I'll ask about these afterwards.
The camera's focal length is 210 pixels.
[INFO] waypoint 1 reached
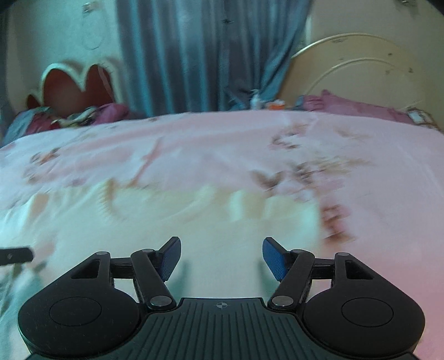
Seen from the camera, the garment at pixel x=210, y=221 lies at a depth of 23.0 centimeters.
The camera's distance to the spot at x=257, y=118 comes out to 41.1 centimeters.
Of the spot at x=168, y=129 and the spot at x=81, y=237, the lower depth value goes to the spot at x=81, y=237.
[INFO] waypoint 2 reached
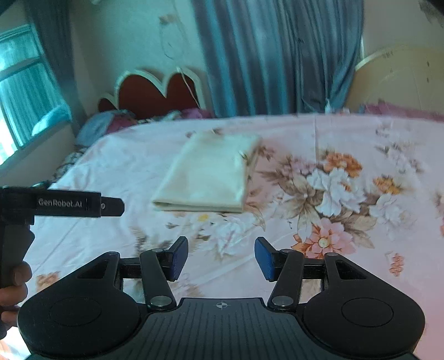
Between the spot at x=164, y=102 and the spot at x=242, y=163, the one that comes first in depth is the spot at x=242, y=163.
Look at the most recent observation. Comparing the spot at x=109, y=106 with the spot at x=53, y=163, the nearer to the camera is the spot at x=53, y=163.
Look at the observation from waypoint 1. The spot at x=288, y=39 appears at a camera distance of 102.7 centimeters.
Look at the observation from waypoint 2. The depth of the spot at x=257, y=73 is 146.5 centimeters.
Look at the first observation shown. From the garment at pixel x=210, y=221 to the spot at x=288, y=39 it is 137.1 centimeters.
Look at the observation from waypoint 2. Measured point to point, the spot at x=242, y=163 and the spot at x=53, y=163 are 212.3 centimeters apart.
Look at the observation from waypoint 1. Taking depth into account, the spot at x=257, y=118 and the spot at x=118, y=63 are 148.6 centimeters apart.
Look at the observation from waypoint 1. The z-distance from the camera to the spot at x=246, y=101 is 133.4 centimeters.
